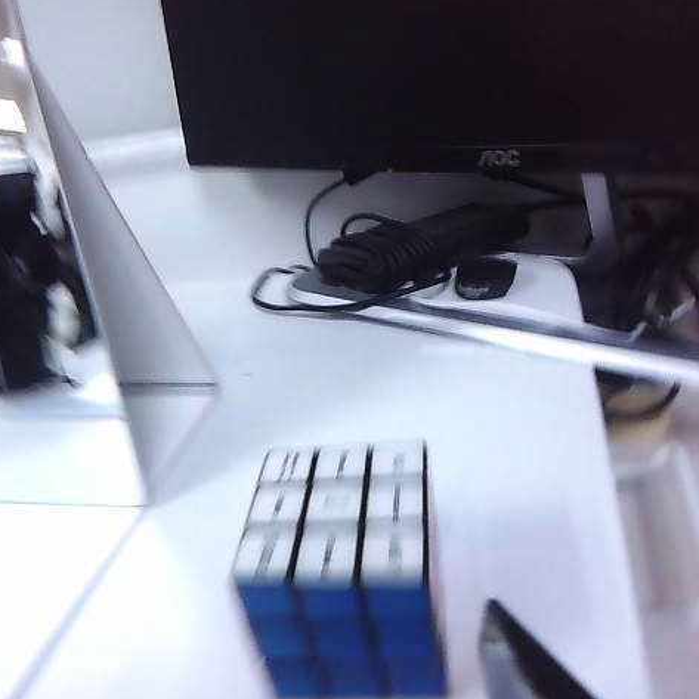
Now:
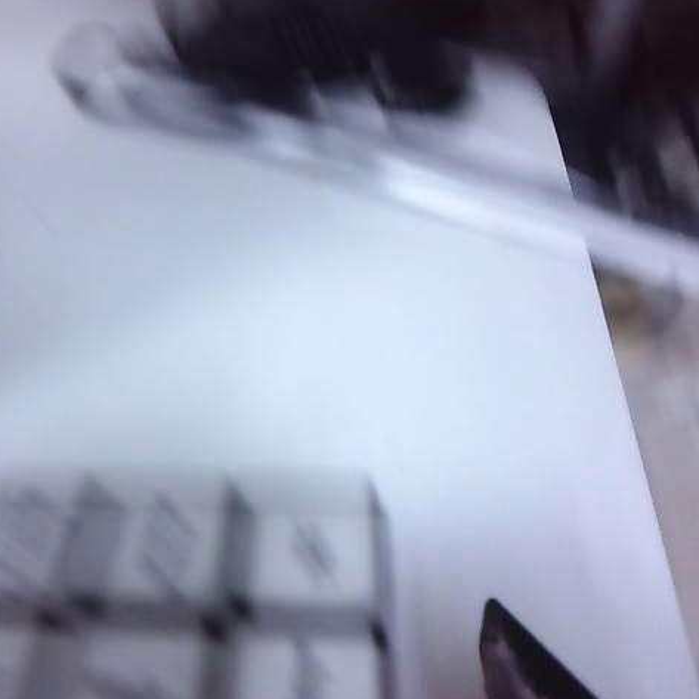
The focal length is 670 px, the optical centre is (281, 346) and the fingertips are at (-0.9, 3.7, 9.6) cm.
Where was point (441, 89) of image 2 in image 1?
[501, 284]
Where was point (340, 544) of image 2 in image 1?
[408, 457]
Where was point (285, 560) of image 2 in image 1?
[388, 463]
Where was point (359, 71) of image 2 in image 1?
[445, 278]
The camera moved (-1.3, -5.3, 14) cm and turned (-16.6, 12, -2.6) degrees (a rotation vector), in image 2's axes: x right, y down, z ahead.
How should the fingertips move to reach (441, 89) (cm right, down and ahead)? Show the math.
Match in image 1: (501, 284)
Lens distortion: small
Corrected for the turn = (501, 284) rotated by (16.6, -12, 2.6) degrees = (369, 92)
Disparity in x = 369 - 441 = -72 px
Pixels from centre = 369 - 281 = 88 px
Depth = (focal length * move right - pixels from centre * move ahead) / disparity = (670 * (-1.3) - 88 * 14) / (-72) = (-871 - 1232) / (-72) = -2103 / (-72) = 29.2 cm
Right of the camera = (x - centre x) * depth / focal length = (441 - 281) * 29.2 / 670 = 7.0 cm
Down from the camera = (y - centre y) * depth / focal length = (89 - 346) * 29.2 / 670 = -11.2 cm
From the fingertips = (right, down, depth) - fingertips = (7.0, -11.2, 29.2) - (-0.9, 3.7, 9.6) = (7.9, -14.9, 19.6) cm
If I closed now, would that point be between the fingertips? no
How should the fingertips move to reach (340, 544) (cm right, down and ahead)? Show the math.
Match in image 1: (408, 457)
Lens distortion: small
Corrected for the turn = (408, 457) rotated by (16.6, -12, 2.6) degrees = (264, 263)
Disparity in y = 263 - 544 = -281 px
Pixels from centre = 263 - 346 = -83 px
Depth = (focal length * move down - pixels from centre * move ahead) / disparity = (670 * (-5.3) - (-83) * 14) / (-281) = (-3551 - (-1162)) / (-281) = -2389 / (-281) = 8.5 cm
Right of the camera = (x - centre x) * depth / focal length = (340 - 281) * 8.5 / 670 = 0.7 cm
Down from the camera = (y - centre y) * depth / focal length = (544 - 346) * 8.5 / 670 = 2.5 cm
From the fingertips = (right, down, depth) - fingertips = (0.7, 2.5, 8.5) - (-0.9, 3.7, 9.6) = (1.6, -1.2, -1.1) cm
If I closed now, would that point be between the fingertips? maybe
